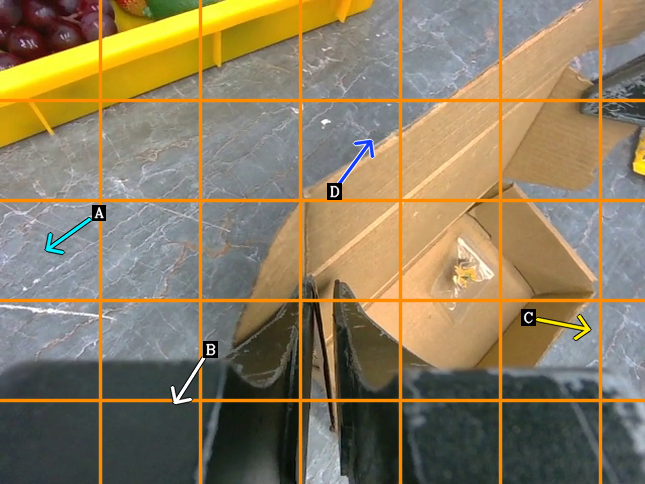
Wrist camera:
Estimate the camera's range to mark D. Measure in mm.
329 mm.
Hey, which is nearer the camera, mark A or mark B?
Mark B.
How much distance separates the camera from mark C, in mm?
329 mm.
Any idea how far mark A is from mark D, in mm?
242 mm.
